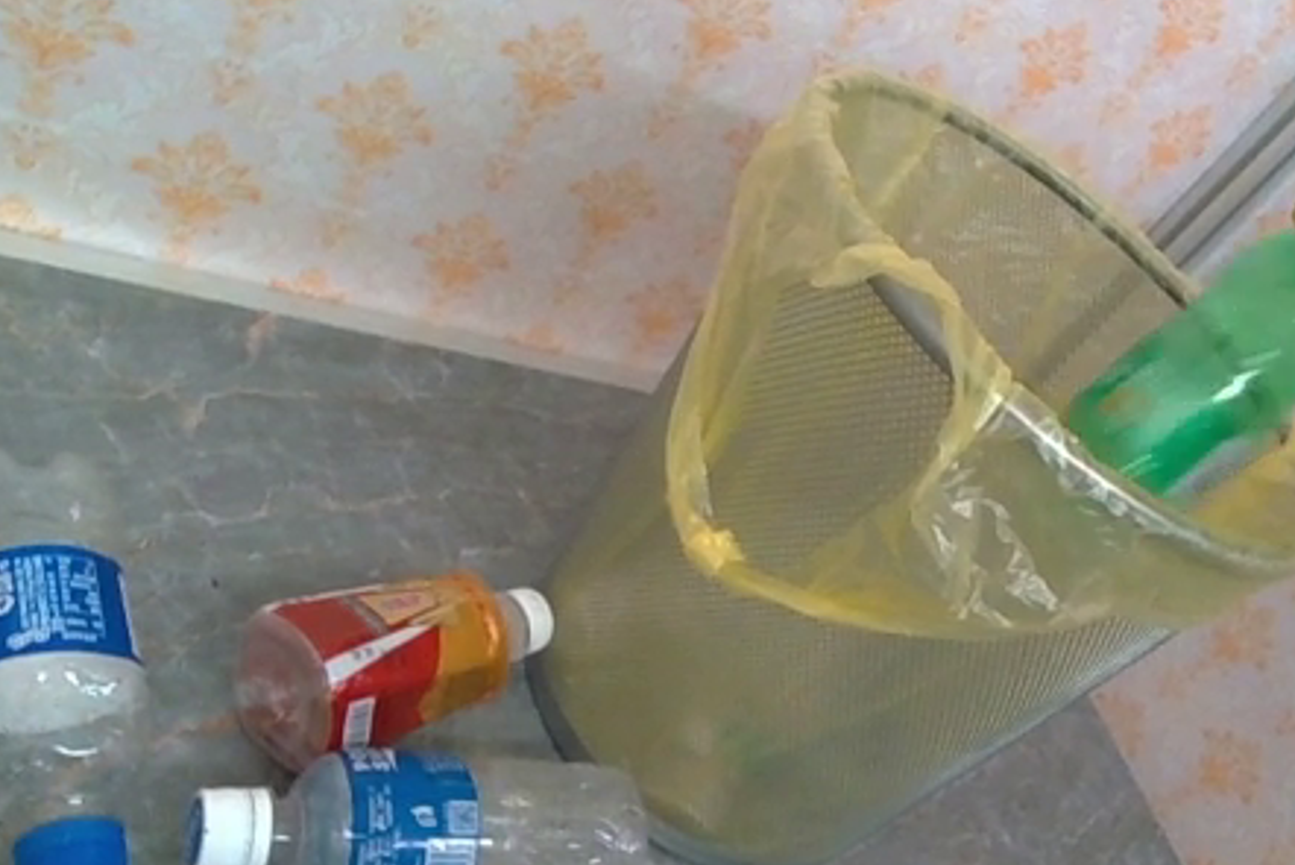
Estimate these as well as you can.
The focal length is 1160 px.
Where would the blue-labelled bottle seen at 408,834 land, top or bottom, once the image is given a quarter-turn clockwise?
a) top b) bottom
Answer: a
If the camera had to face away from the blue-labelled bottle seen at 408,834, which way would it rotate, left or right?
a) left b) right
Answer: b
Measuring sideways from the red-orange bottle seen at 379,658, which edge of the frame, left or right, could a ruler reach only in the longest distance?
a) right b) left
Answer: a
